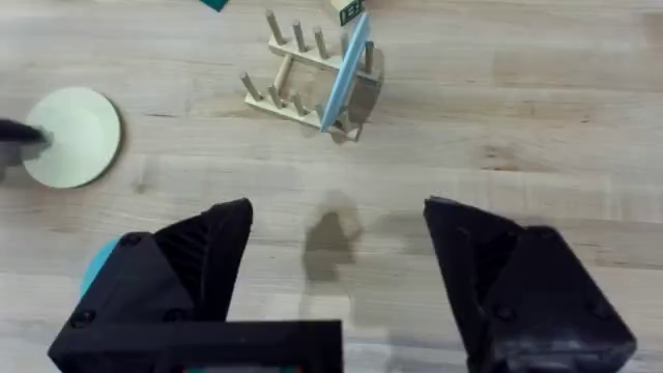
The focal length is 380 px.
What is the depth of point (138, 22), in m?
0.45
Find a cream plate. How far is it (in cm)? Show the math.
Position in the image: (75, 117)
Edge pixels: (65, 186), (79, 87)
Size in the image = √((79 − 65)² + (186 − 87)²) = 100 px
Actual size ≈ 11.6 cm
Depth = focal length × actual size / size in the image = 380 × 11.6 / 100 = 44.1 cm
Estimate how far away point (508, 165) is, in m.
0.39
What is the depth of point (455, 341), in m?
0.37
